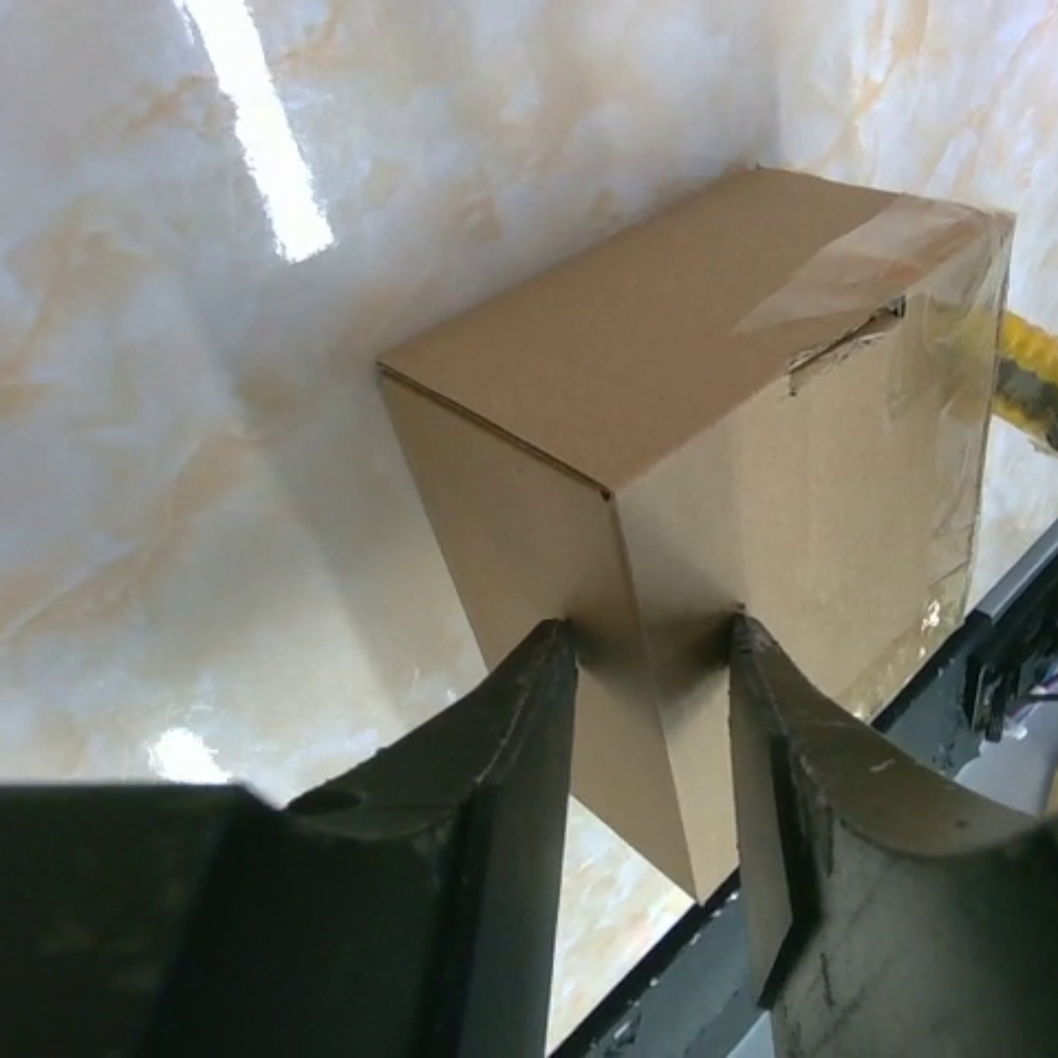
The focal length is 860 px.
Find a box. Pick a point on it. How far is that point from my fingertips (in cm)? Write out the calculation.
Where the fingertips would meet: pixel (649, 641), depth ≈ 14.9 cm
Box: pixel (724, 413), depth ≈ 12.0 cm
Forward = object depth − fingertip depth = 12.0 − 14.9 = -2.9 cm
Right of the fingertips ≈ 1.0 cm
Down from the fingertips ≈ -3.5 cm
Total distance = √(forward² + right² + down²) = √((-2.9)² + 1.0² + (-3.5)²) = 4.7 cm
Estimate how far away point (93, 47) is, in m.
0.102
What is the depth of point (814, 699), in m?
0.104
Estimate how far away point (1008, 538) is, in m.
0.427
